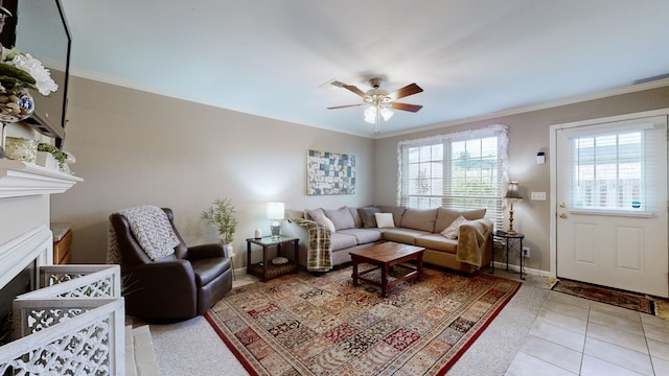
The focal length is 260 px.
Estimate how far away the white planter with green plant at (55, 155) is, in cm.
128.6
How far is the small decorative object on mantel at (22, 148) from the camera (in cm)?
97.8
